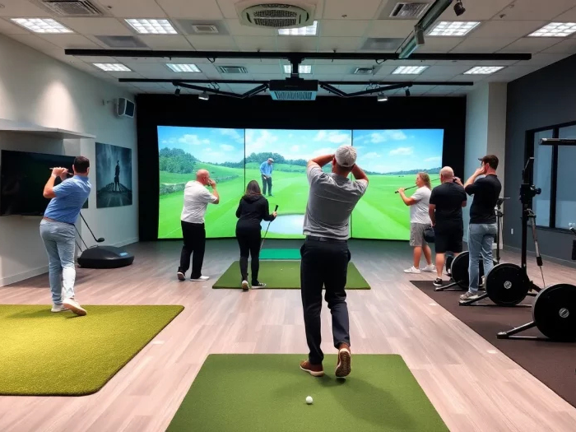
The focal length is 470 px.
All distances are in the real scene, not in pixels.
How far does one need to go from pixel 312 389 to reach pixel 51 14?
19.0 ft

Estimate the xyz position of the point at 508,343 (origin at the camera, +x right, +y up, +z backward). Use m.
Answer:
(1.94, -1.12, -4.15)

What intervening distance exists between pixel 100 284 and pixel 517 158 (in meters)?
8.58

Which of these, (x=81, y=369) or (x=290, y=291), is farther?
(x=290, y=291)

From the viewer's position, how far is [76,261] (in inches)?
342

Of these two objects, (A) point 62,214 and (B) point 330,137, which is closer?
(A) point 62,214

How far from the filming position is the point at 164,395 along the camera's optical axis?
310 cm

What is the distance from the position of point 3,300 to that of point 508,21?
7.48 meters

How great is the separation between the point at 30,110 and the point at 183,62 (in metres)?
2.77

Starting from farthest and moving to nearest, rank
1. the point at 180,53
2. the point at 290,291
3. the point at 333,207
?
the point at 180,53 → the point at 290,291 → the point at 333,207

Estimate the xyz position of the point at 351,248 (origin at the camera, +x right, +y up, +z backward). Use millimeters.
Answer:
(1471, -759, -10904)

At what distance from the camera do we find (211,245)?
1129 centimetres

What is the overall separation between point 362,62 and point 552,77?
3561mm

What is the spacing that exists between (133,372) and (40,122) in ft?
19.0

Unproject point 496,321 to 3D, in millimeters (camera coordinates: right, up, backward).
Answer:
(2150, -1086, -4864)

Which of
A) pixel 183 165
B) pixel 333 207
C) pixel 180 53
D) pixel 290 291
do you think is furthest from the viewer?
pixel 183 165

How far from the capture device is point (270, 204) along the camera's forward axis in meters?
12.5

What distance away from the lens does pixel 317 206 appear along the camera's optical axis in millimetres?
3217

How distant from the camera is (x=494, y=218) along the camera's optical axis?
5.28 meters

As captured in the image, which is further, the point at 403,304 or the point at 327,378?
the point at 403,304

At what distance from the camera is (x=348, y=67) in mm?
9062

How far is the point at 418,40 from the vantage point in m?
5.92

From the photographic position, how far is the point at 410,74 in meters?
9.57
